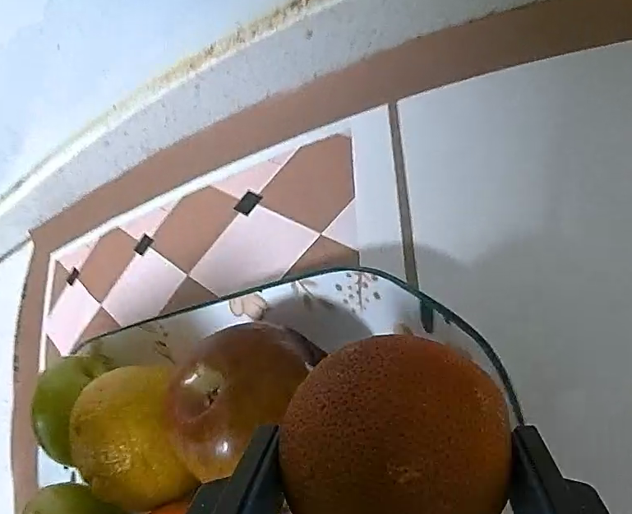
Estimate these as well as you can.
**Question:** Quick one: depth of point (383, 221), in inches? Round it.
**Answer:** Point (383, 221) sits about 8 in away.

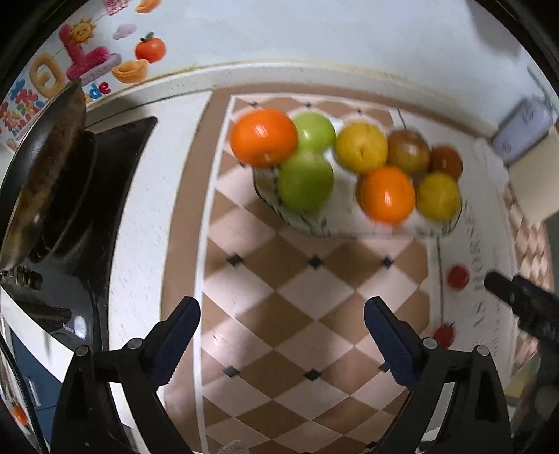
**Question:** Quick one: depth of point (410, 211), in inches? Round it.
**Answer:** Point (410, 211) sits about 7 in away.

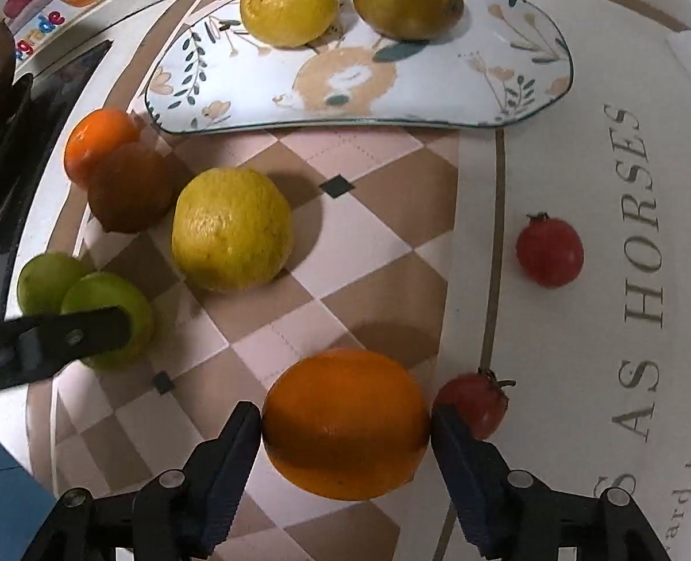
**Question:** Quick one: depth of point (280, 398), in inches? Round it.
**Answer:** Point (280, 398) sits about 4 in away.

